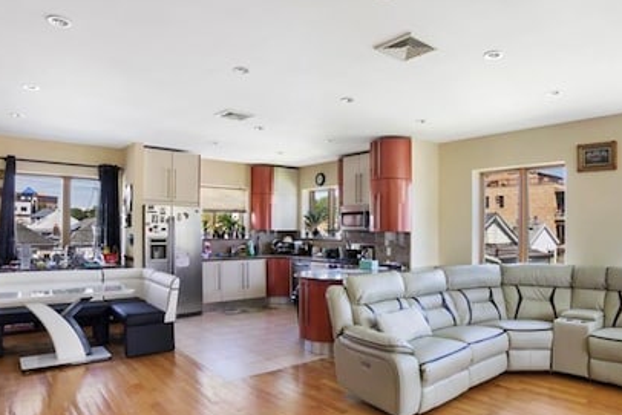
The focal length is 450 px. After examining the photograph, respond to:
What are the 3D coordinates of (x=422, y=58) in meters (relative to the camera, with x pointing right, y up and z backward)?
(0.83, 1.10, -3.28)

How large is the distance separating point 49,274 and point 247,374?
9.80ft

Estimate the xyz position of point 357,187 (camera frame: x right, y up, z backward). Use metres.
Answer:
(0.75, 0.31, -6.95)

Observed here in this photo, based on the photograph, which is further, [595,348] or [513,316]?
[513,316]

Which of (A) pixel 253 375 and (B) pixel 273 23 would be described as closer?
(B) pixel 273 23

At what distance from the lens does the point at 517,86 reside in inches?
150

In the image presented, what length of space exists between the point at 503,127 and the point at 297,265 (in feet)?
13.8

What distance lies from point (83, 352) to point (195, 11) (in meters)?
3.71

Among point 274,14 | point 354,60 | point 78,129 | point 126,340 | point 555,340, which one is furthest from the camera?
point 78,129

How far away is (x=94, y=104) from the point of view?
4.76 metres

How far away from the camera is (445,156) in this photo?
21.1 feet

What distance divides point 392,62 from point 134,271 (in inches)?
181

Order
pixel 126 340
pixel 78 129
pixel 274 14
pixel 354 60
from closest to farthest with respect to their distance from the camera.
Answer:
pixel 274 14, pixel 354 60, pixel 126 340, pixel 78 129

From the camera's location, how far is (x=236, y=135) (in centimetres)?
615

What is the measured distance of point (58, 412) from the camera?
351 centimetres

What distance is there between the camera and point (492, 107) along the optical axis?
4.52 metres

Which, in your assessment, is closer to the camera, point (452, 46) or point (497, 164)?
point (452, 46)

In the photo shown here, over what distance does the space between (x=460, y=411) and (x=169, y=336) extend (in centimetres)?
326

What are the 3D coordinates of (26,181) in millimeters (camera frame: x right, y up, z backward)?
(-4009, 367, -6773)

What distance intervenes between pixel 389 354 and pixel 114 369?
2.85 meters

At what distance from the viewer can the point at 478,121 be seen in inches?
202

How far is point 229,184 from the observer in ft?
28.1

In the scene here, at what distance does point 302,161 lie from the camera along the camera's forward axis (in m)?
8.35
